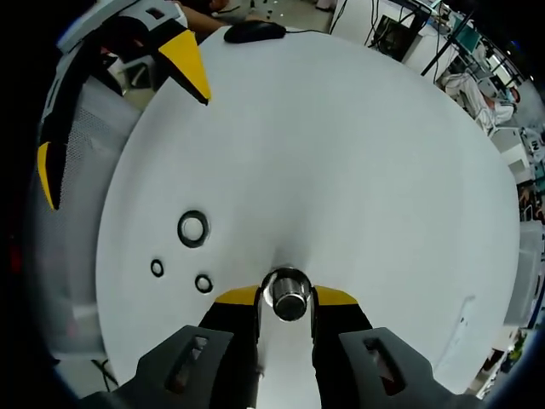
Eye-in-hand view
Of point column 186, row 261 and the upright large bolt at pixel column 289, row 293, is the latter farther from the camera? No.
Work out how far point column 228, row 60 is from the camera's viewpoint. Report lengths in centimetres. 19.9 cm.
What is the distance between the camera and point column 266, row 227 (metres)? 0.158 m.
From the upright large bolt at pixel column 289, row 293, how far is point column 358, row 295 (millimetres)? 98 mm.
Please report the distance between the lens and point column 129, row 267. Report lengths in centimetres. 14.5 cm.
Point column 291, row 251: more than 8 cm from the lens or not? Yes.
